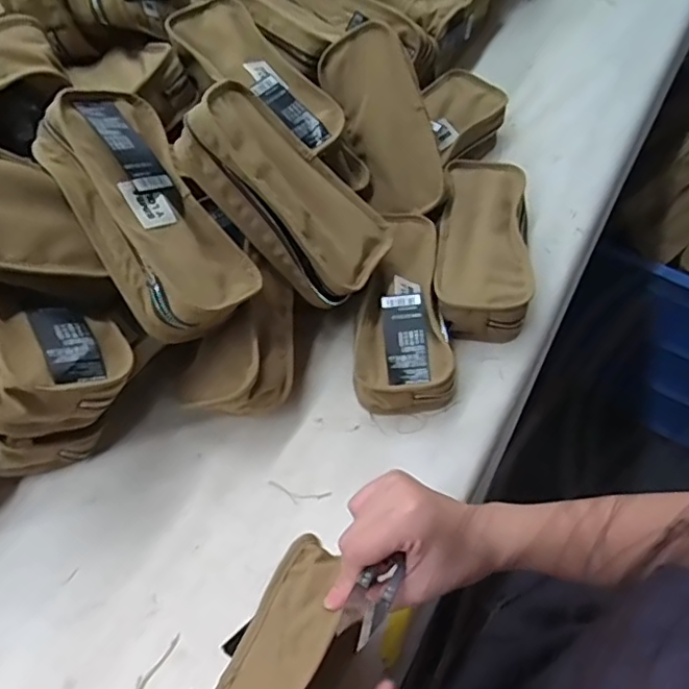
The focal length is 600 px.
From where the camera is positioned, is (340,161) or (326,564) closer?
(326,564)

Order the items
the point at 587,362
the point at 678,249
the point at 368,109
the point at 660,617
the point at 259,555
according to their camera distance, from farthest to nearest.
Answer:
the point at 587,362 > the point at 678,249 > the point at 368,109 > the point at 259,555 > the point at 660,617

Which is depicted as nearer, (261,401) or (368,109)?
(261,401)

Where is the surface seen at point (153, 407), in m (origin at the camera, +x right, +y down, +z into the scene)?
(-0.166, 0.054, 0.524)

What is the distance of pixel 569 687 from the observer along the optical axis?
1.070ft

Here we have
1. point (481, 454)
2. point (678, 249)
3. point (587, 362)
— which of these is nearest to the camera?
point (481, 454)

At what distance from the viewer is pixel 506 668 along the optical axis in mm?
532

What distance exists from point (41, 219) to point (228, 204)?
134 millimetres

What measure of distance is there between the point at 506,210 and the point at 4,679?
56.0cm

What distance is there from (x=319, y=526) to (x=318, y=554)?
0.084 meters

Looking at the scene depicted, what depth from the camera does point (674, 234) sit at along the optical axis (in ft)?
3.163

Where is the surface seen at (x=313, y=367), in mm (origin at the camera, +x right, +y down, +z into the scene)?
(-29, 21, 553)

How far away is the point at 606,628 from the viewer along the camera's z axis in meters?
0.332

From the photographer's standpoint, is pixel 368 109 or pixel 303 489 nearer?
pixel 303 489

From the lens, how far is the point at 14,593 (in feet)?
1.478

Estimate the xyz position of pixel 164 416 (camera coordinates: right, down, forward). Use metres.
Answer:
(-0.157, 0.063, 0.524)

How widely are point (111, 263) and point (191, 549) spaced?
0.736ft

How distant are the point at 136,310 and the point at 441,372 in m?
0.240

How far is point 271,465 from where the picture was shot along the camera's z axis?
1.629 ft

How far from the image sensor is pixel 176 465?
0.503m

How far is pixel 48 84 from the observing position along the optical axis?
0.462 m

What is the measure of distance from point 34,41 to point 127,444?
323 millimetres

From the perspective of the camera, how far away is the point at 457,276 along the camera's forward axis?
53.4cm
